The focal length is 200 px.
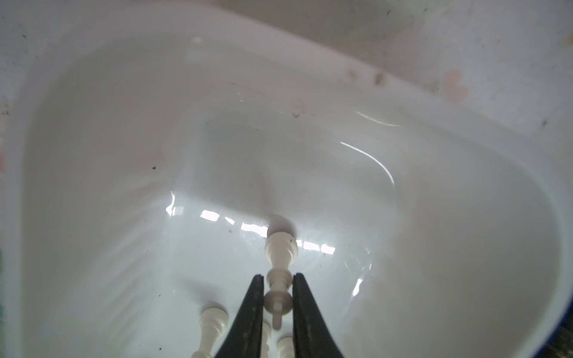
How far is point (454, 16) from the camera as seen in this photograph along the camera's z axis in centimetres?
9.7

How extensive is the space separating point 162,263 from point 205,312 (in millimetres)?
44

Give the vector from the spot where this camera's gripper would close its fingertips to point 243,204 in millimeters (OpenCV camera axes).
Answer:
(-21, -33, 27)

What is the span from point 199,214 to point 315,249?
0.075 m

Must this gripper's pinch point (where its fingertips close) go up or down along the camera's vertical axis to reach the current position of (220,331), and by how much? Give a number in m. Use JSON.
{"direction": "down", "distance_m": 0.048}

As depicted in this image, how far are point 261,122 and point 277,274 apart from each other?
71 millimetres

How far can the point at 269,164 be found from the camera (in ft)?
0.374

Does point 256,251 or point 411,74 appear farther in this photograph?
point 256,251

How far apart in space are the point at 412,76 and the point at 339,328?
0.516 feet

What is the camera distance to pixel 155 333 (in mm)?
147

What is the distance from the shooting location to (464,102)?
0.349ft

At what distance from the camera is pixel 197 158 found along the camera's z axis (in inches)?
4.44

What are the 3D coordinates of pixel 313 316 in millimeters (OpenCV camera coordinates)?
(11, 45, 68)

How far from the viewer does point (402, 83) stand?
10.5 centimetres

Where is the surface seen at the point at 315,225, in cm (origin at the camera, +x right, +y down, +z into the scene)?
(2.2, 3.1, 12.4)

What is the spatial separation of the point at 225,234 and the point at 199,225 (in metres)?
0.017

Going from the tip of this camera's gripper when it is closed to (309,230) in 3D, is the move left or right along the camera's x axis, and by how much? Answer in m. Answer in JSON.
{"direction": "right", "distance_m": 0.020}

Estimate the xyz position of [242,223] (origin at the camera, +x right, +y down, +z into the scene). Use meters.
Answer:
(-0.023, 0.029, 0.124)

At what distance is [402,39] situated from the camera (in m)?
0.100

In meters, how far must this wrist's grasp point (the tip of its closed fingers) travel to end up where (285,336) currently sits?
0.082

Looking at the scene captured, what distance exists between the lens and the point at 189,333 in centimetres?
14.7

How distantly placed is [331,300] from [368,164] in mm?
92

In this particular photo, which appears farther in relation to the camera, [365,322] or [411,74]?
[365,322]

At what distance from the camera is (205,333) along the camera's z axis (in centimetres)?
13.0
